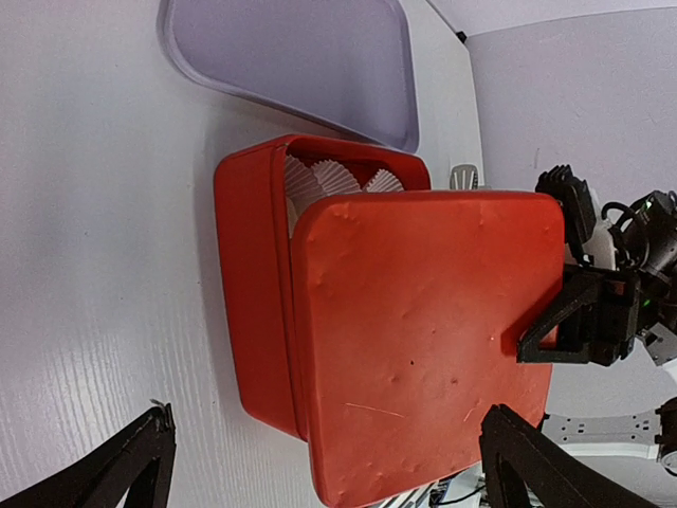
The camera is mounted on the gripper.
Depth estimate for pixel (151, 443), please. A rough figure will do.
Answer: 8 cm.
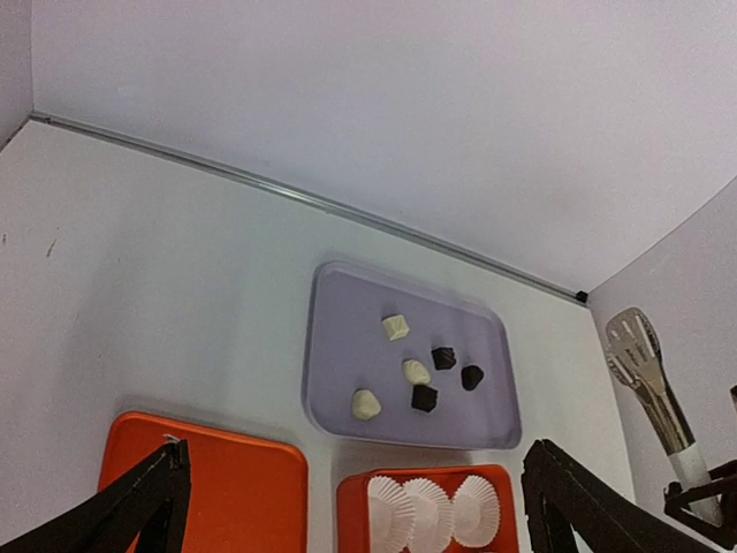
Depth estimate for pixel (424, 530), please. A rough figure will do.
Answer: 33 cm.
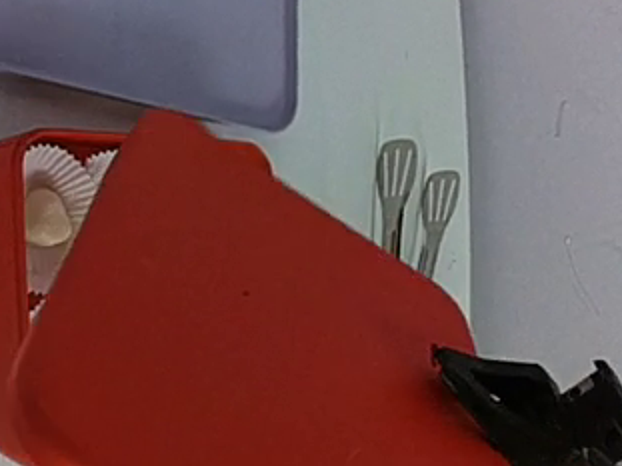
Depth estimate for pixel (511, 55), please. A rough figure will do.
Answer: 81 cm.
